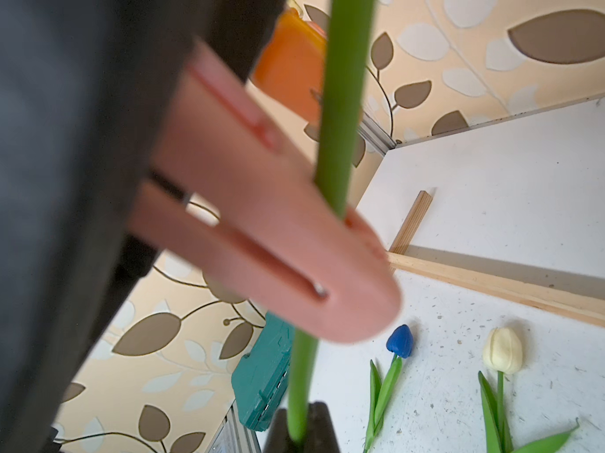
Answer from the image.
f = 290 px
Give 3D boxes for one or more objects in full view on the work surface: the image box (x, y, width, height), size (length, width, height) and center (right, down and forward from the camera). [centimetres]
1. white tulip: [483, 327, 40, 47], [4.1, 2.2, 3.5], [21.0, 12.3, 29.7] cm
2. blue tulip: [386, 324, 28, 35], [3.7, 1.9, 3.0], [14.5, 15.6, 40.4] cm

